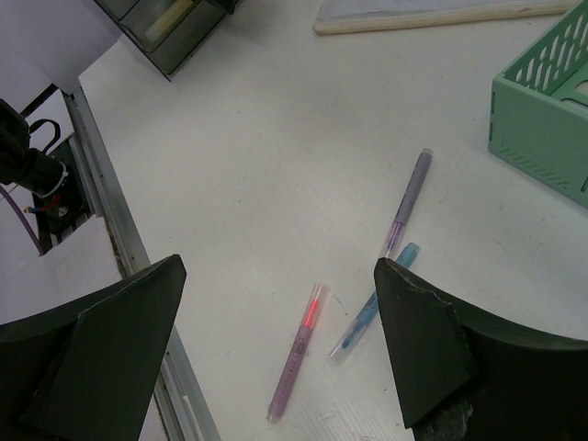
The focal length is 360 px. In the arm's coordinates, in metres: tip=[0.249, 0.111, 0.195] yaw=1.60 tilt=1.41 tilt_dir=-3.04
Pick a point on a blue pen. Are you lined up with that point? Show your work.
Blue pen: at (358, 326)
Spot straight below the gripper: (368, 344)
Gap right in the image ≈ -0.006 m
Gap up in the image ≈ 0.014 m
Image right, in the arm's axes = (cos(yaw), sin(yaw)) = (cos(1.60), sin(1.60)) = (-0.029, 1.000)
Image up, in the arm's axes = (-sin(yaw), cos(yaw)) = (-1.000, -0.029)
Move = gap right · image right + gap up · image up = -0.006 · (-0.029, 1.000) + 0.014 · (-1.000, -0.029) = (-0.014, -0.006) m
Target = tip + move = (0.249, 0.111) + (-0.014, -0.006) = (0.235, 0.105) m
Length of the move = √((-0.014)² + (-0.006)²) = 0.015 m
Lined up (within 0.02 m)? 0.015 < 0.02, so yes
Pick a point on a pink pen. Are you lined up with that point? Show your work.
Pink pen: at (278, 403)
Spot straight below the gripper: (368, 344)
Gap right in the image ≈ -0.079 m
Gap up in the image ≈ -0.043 m
Image right, in the arm's axes = (cos(yaw), sin(yaw)) = (cos(1.60), sin(1.60)) = (-0.029, 1.000)
Image up, in the arm's axes = (-sin(yaw), cos(yaw)) = (-1.000, -0.029)
Move = gap right · image right + gap up · image up = -0.079 · (-0.029, 1.000) + (-0.043) · (-1.000, -0.029) = (0.045, -0.078) m
Target = tip + move = (0.249, 0.111) + (0.045, -0.078) = (0.294, 0.033) m
Length of the move = √(0.045² + (-0.078)²) = 0.090 m
Lined up (within 0.02 m)? 0.090 ≥ 0.02, so no
